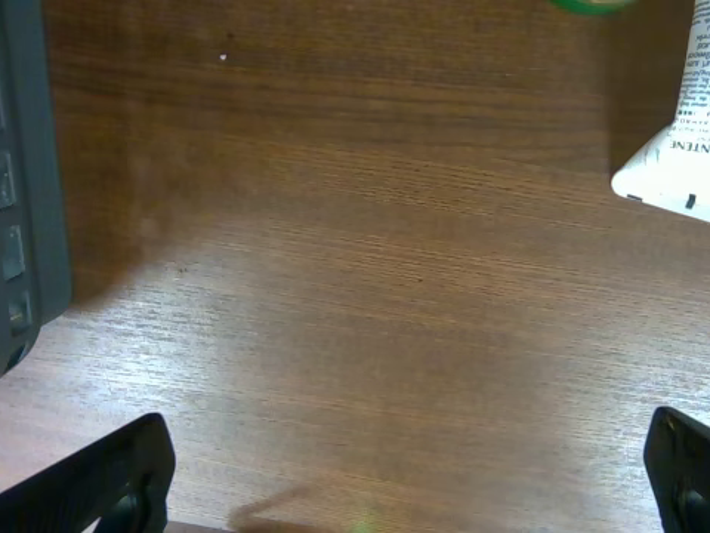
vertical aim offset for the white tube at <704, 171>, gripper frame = up 0.8 inches
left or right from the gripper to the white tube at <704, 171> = right
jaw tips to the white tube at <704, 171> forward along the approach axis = 5.2 inches
